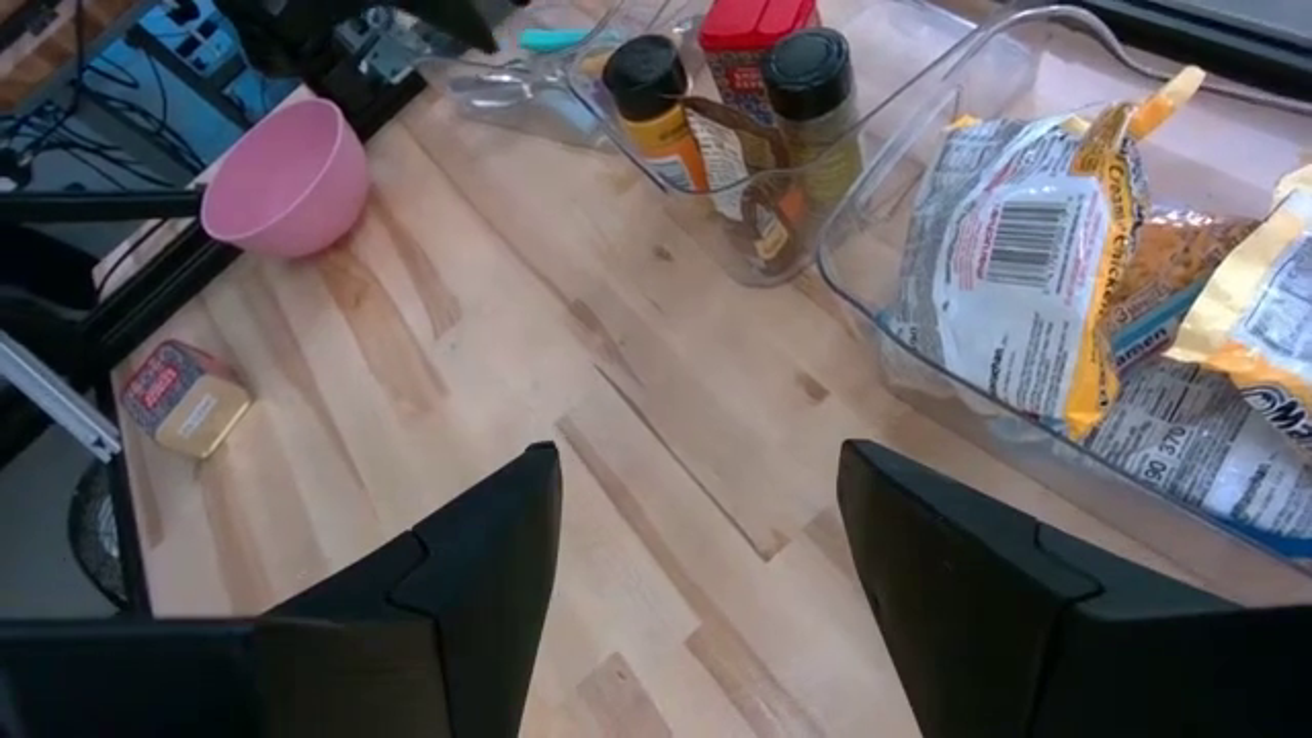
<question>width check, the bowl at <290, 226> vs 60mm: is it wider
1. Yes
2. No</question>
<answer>1.</answer>
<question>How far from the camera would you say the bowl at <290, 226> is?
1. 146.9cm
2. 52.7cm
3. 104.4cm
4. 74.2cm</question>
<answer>2.</answer>
